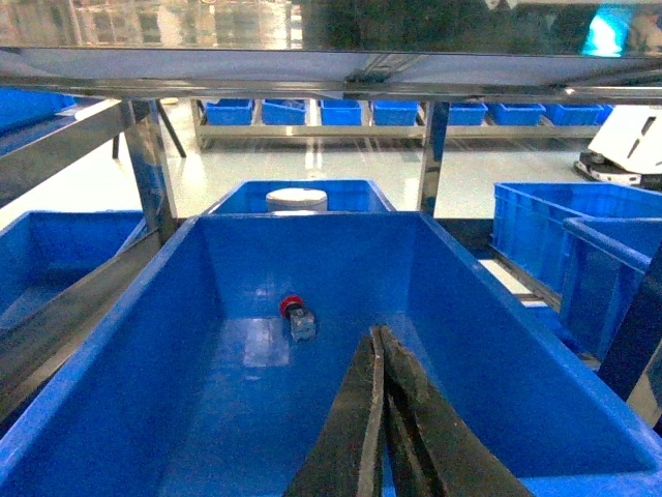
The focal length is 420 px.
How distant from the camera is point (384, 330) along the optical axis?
0.13 m

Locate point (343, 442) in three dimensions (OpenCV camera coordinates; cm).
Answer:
(0.1, 3.0, 6.7)

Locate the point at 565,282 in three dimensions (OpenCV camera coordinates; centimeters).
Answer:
(36.0, 4.0, 66.6)

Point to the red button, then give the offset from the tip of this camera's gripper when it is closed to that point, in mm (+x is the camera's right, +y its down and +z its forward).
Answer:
(296, 314), offset (-74, 63, 523)

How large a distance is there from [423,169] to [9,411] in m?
0.90

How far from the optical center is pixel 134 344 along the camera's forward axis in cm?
36.1

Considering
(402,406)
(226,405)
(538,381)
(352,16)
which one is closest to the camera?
(402,406)

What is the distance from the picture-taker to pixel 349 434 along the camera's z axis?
0.07 m

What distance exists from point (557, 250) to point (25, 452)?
0.82m

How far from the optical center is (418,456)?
0.234 ft

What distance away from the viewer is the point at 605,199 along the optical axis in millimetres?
1103

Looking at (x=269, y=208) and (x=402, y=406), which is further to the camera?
(x=269, y=208)

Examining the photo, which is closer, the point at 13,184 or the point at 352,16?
the point at 352,16

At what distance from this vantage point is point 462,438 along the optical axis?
6.8 centimetres

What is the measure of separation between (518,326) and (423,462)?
12.00 inches

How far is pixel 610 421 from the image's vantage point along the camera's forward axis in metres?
0.24

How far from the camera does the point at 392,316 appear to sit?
676 mm

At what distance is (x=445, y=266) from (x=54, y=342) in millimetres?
567
